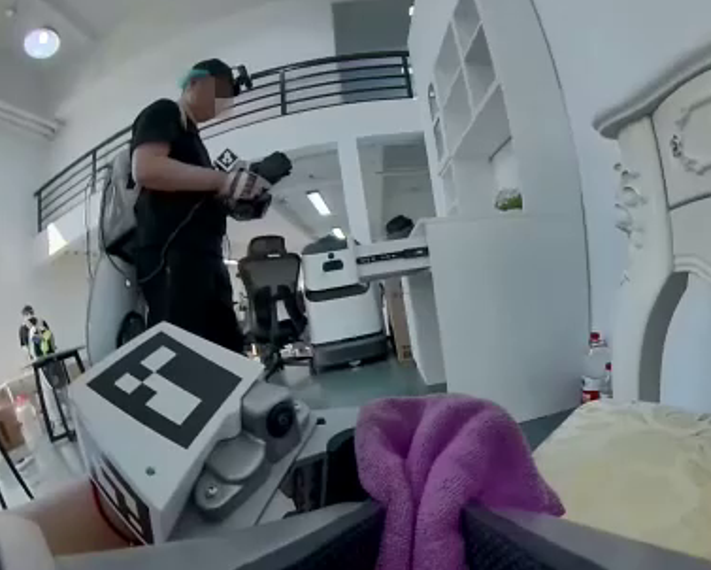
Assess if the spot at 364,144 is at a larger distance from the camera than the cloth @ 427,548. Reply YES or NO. YES
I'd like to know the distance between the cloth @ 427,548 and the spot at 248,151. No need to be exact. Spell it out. four hundred four centimetres
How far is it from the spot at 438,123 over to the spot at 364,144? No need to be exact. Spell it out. one hundred ninety-five centimetres
